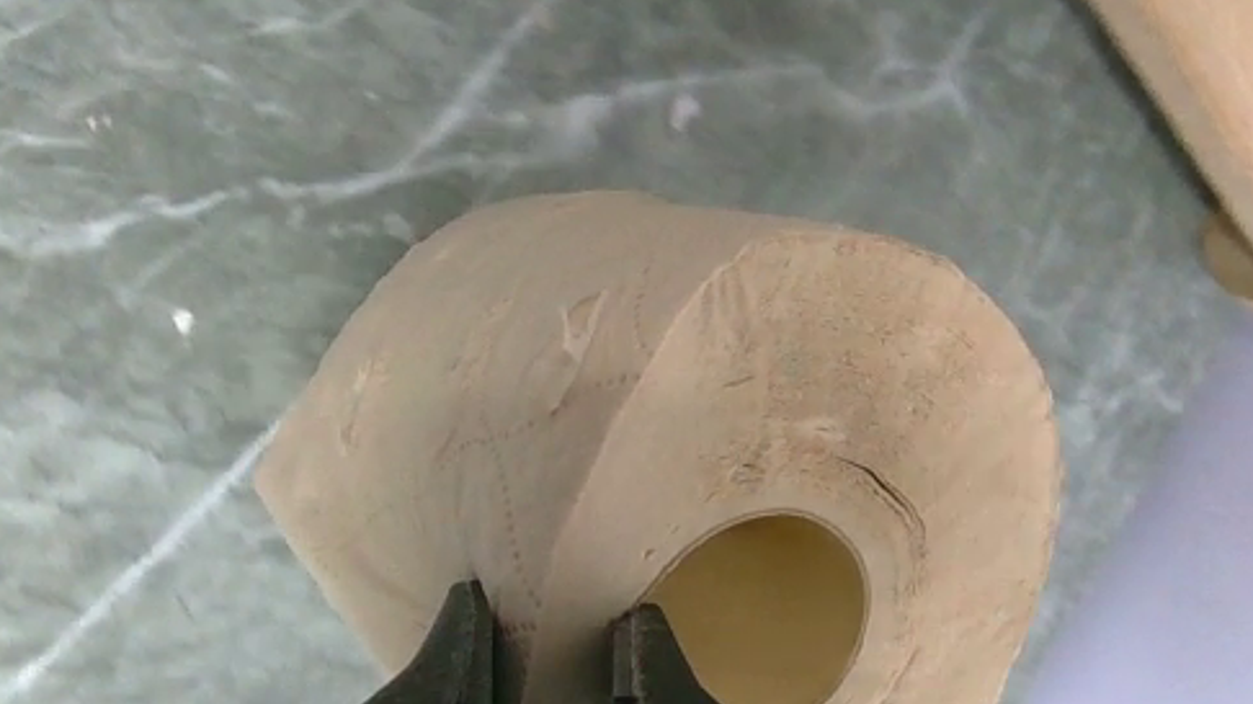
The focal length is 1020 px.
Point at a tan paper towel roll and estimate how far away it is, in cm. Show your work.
Position in the image: (769, 426)
Edge pixels: (506, 627), (982, 296)
Span in pixels = √((982 - 506)² + (627 - 296)²) = 580 px
Real span ≈ 8.1 cm
Depth = focal length · real span / span in pixels = 1020 · 8.1 / 580 = 14.2 cm
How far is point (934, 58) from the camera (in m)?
0.317
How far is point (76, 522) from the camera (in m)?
0.225
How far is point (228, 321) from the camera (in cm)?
22.8
